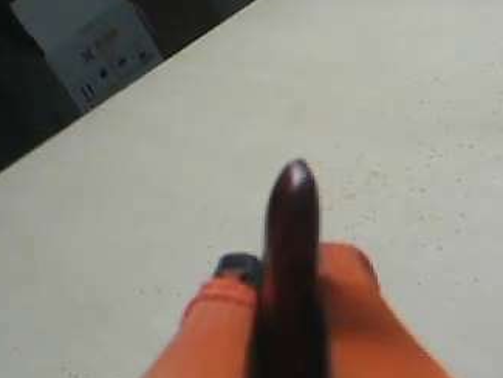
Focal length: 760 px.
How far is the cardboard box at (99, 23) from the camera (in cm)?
152.7
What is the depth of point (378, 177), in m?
0.445
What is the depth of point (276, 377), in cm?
8.4
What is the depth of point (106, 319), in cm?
42.9
